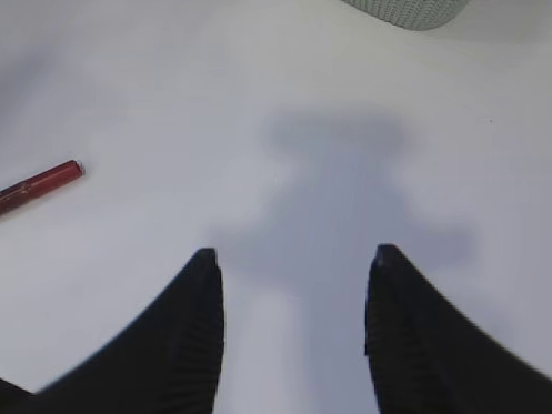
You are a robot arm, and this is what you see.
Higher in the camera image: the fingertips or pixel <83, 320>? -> In the camera image, the fingertips appear higher than pixel <83, 320>.
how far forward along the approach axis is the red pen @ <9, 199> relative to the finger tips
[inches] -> Around 8.4 inches forward.
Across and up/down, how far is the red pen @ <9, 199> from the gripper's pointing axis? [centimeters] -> The in-plane displacement from the gripper axis to the red pen @ <9, 199> amounts to 17.9 centimeters left and 10.3 centimeters down.
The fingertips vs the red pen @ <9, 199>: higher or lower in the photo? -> The fingertips are lower in the photo.
